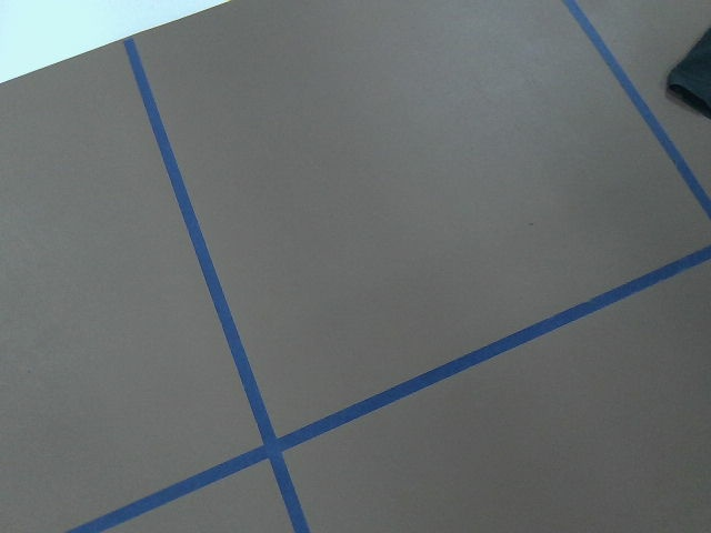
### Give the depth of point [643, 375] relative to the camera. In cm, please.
39.4

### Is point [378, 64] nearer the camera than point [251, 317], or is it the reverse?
point [251, 317]

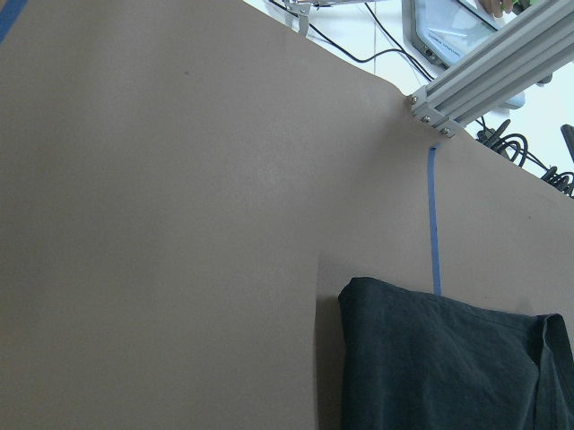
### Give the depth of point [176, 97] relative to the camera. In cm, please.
32.3

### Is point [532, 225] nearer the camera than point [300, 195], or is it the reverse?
point [300, 195]

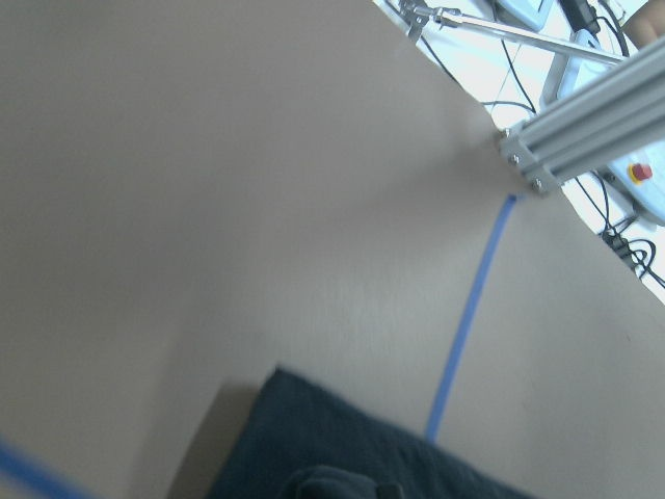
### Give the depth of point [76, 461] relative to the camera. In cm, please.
21.6

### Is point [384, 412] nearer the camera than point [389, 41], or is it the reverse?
point [384, 412]

